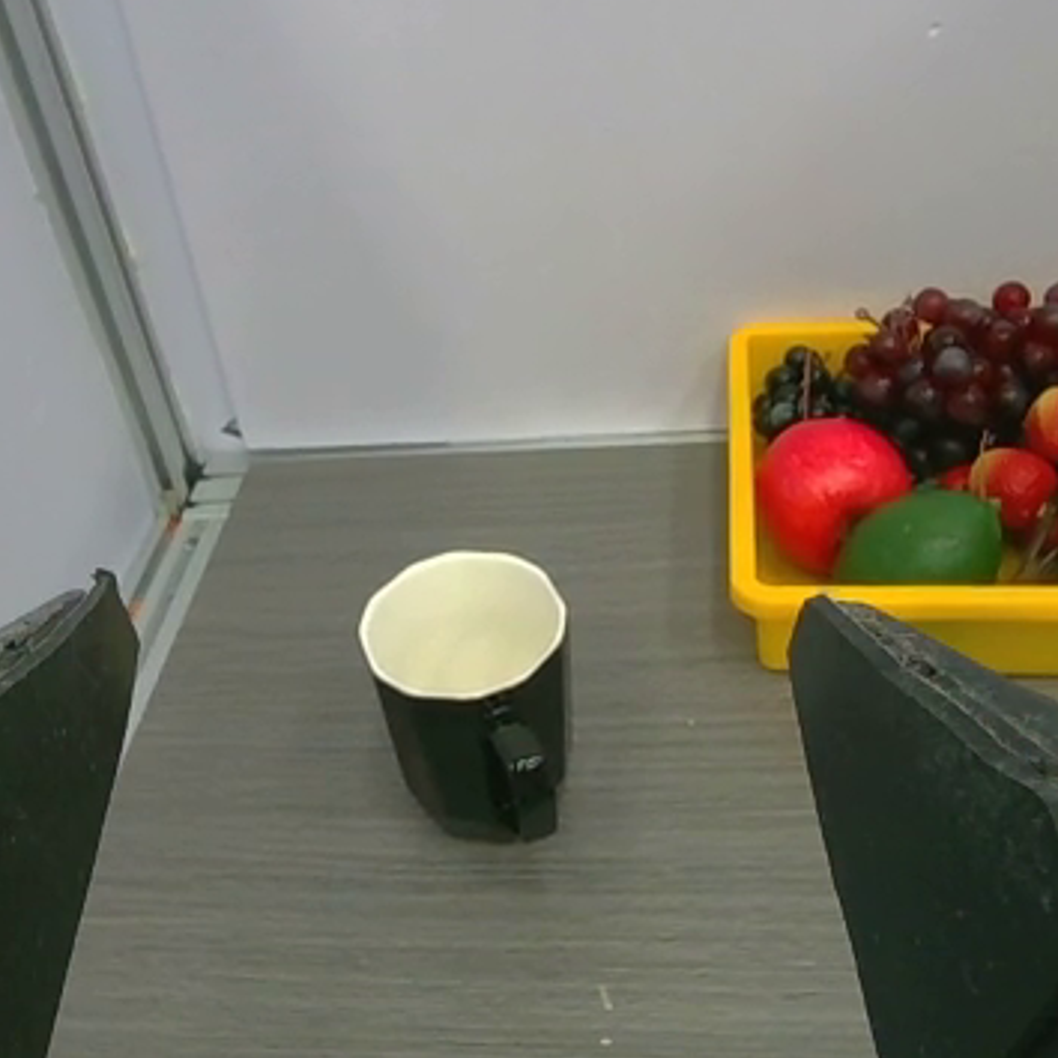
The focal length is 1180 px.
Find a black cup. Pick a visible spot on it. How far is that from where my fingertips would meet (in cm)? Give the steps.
Where the fingertips would meet: at (469, 628), depth ≈ 14.9 cm
Black cup: at (464, 641), depth ≈ 51.2 cm
Ahead = object depth − fingertip depth = 51.2 − 14.9 = 36.3 cm
Right of the fingertips ≈ -1.0 cm
Down from the fingertips ≈ 5.0 cm
Total distance = √(ahead² + right² + down²) = √(36.3² + (-1.0)² + 5.0²) = 36.7 cm
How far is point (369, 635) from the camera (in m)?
0.475
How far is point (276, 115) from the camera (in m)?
0.666
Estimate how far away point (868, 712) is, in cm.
12.3
